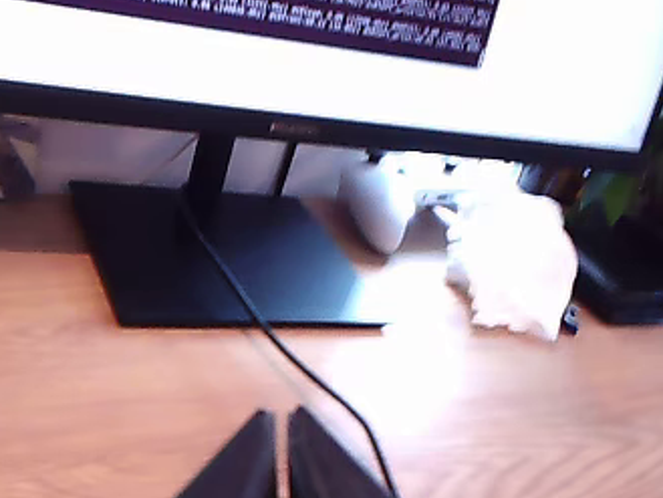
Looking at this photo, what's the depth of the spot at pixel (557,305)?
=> ~66.4 centimeters
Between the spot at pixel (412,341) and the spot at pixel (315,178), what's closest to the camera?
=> the spot at pixel (412,341)
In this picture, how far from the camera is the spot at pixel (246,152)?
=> ~71.7 centimeters
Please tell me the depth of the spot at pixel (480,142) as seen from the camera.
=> ~60.4 centimeters
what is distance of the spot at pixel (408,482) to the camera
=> ~46.5 centimeters
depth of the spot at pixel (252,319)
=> ~55.5 centimeters
